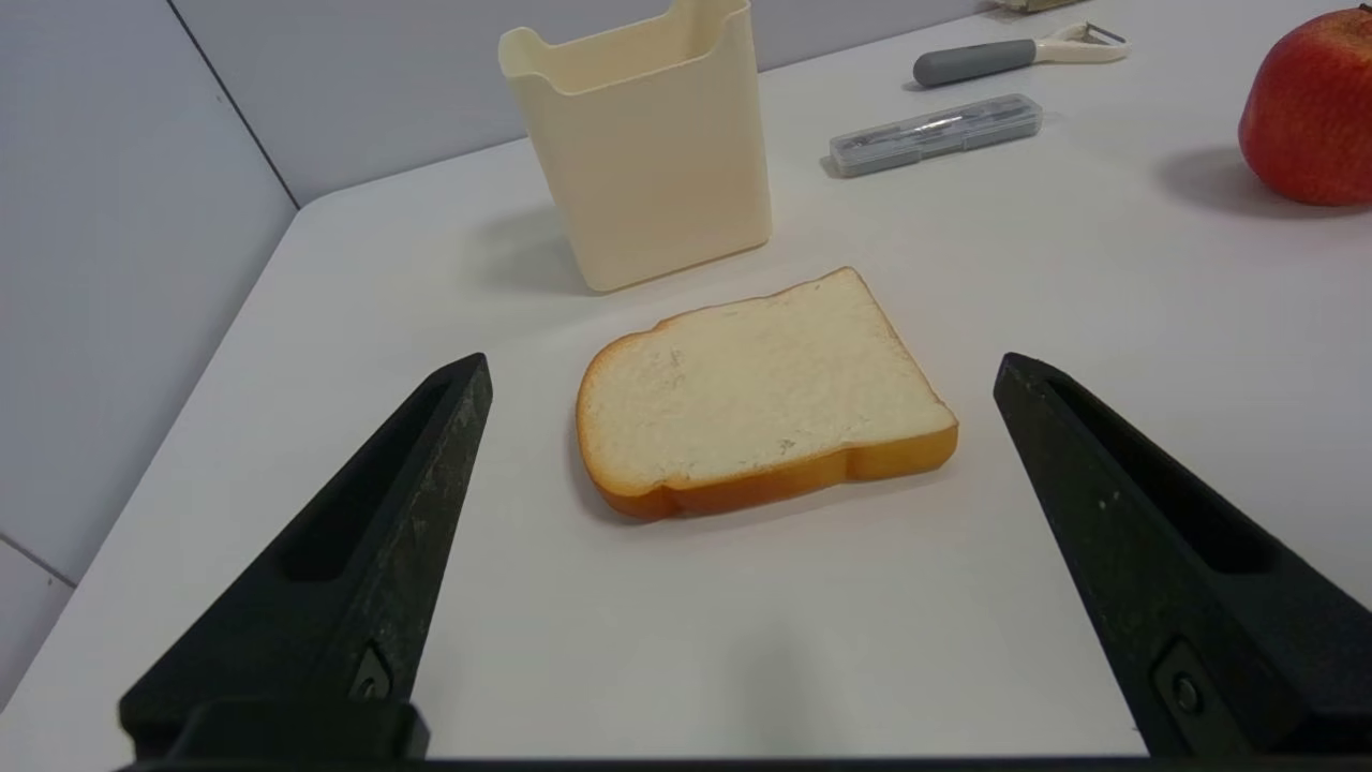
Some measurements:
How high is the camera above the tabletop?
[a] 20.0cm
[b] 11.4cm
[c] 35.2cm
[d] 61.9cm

a

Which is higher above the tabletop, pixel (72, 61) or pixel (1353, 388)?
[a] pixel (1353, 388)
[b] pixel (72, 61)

b

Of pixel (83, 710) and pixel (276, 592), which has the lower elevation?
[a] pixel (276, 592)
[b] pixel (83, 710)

b

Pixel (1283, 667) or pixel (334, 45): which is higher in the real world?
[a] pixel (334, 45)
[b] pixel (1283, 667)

b

